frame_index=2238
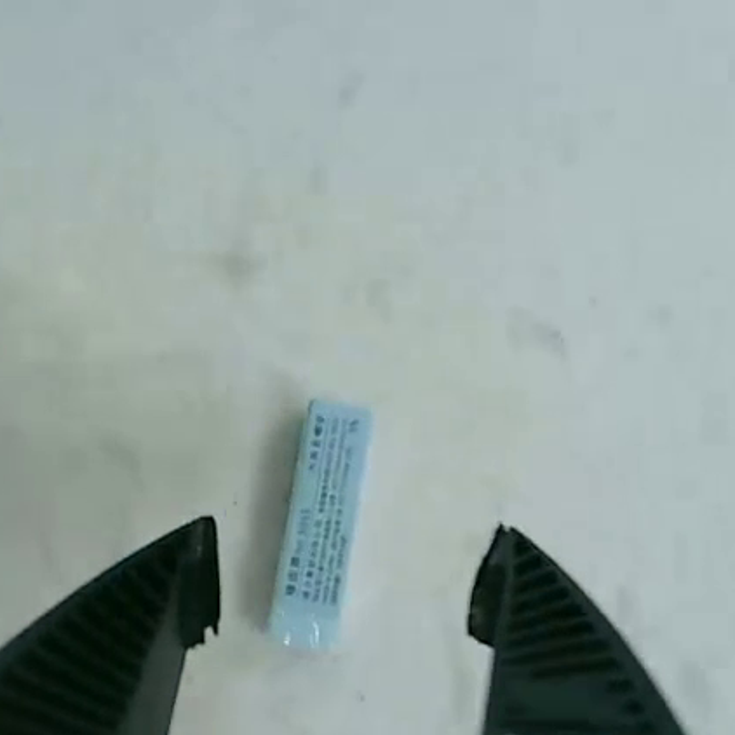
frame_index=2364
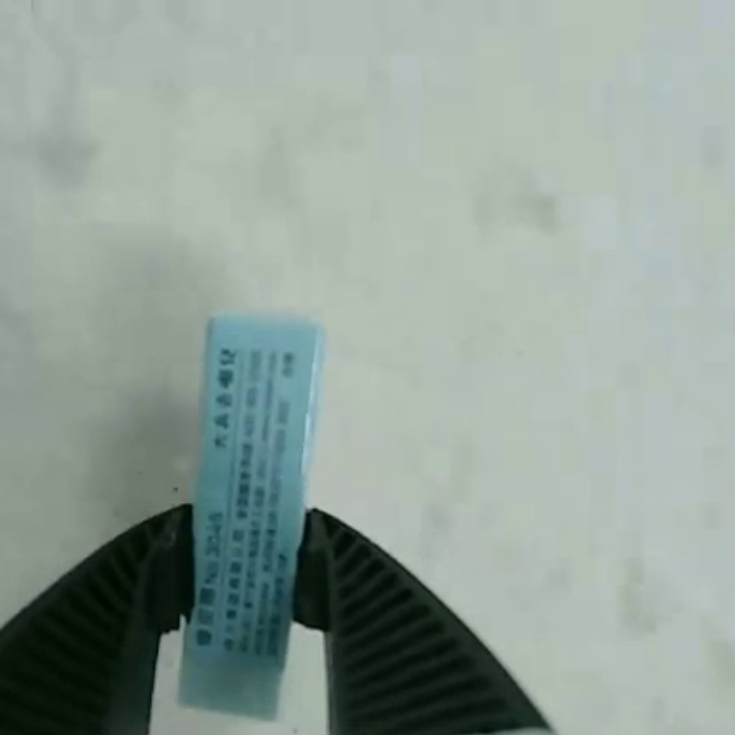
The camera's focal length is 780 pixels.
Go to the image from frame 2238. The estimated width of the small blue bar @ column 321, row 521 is 0.6 inches.
